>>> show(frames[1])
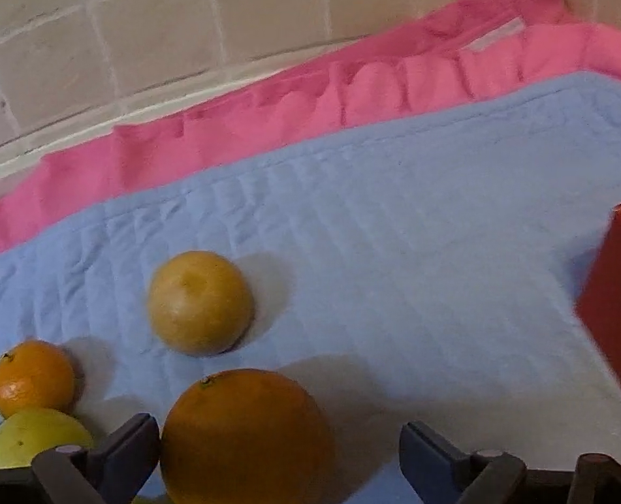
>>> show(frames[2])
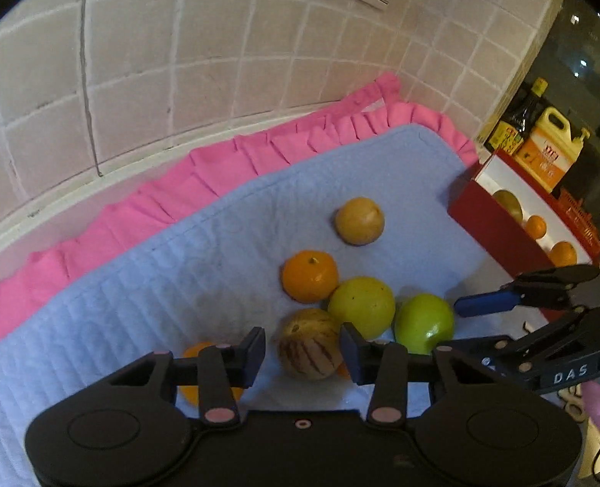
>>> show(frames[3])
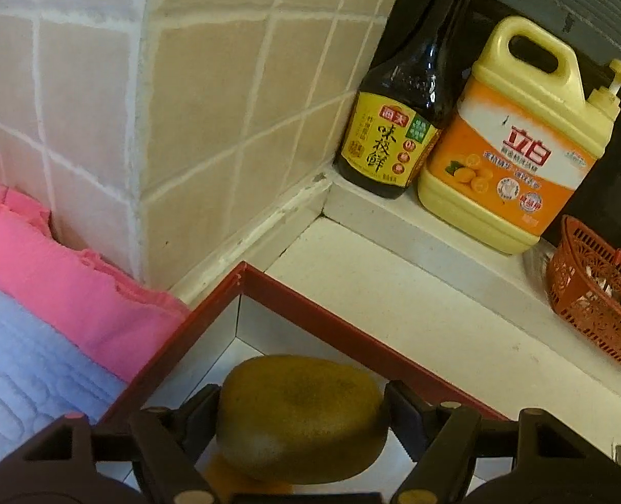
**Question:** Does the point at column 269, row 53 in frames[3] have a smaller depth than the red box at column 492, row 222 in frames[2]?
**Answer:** yes

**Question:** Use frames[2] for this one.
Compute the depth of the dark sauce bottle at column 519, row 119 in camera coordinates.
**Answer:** 19.9 inches

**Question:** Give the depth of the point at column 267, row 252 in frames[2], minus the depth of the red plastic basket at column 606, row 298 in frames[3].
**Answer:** -2.1 inches

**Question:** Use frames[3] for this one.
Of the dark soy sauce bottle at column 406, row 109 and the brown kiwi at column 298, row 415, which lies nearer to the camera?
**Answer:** the brown kiwi

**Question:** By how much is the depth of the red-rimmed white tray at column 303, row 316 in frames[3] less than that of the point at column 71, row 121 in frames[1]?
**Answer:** 5.0 inches

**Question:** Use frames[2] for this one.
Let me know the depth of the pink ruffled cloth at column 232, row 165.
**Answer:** 10.8 inches

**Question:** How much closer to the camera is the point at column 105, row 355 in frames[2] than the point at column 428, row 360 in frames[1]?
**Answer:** 2.0 inches

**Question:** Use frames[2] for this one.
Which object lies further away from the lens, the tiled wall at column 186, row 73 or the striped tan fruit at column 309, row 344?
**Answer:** the tiled wall

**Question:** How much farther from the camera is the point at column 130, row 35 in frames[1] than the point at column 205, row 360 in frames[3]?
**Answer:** 3.7 inches

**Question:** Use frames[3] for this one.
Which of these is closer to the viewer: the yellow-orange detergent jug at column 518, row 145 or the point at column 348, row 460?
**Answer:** the point at column 348, row 460

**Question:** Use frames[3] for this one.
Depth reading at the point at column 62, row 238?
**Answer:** 7.7 inches

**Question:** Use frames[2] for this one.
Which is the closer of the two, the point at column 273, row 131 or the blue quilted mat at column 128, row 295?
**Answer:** the blue quilted mat at column 128, row 295

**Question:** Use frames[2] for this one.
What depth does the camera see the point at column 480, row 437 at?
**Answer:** 1.7 inches

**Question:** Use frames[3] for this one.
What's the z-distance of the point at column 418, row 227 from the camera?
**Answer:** 14.4 inches

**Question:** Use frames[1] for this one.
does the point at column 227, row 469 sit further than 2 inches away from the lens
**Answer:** yes

